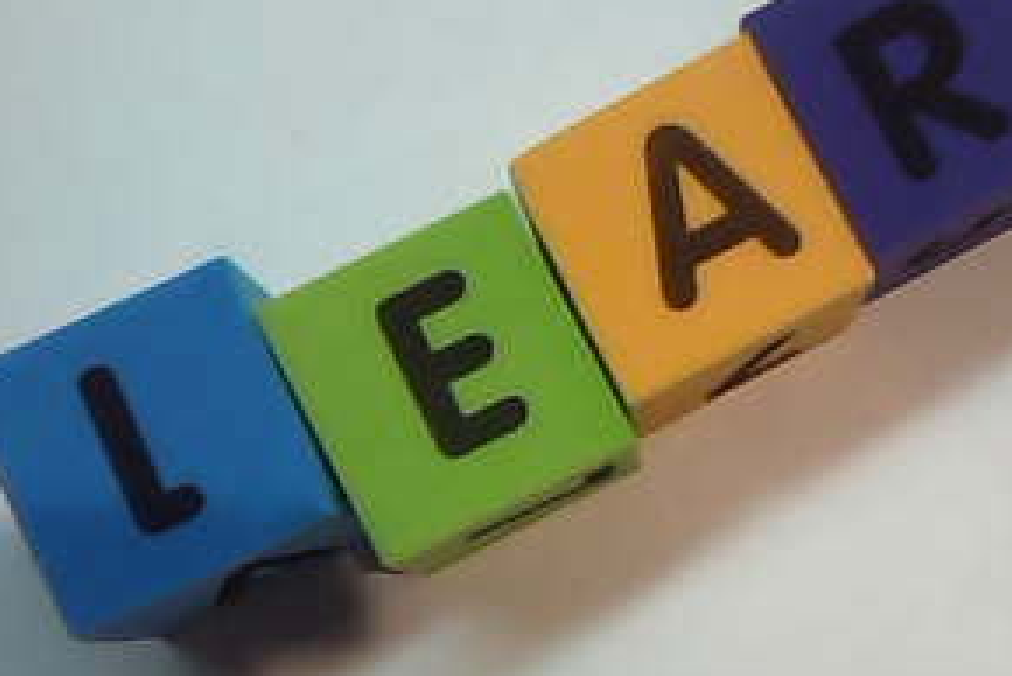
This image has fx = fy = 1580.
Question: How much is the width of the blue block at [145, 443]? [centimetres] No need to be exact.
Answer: 5cm.

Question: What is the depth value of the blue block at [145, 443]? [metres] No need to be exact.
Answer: 0.27m.

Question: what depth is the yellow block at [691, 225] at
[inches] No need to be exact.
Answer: 11in.

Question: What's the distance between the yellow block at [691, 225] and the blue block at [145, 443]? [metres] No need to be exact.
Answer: 0.10m.

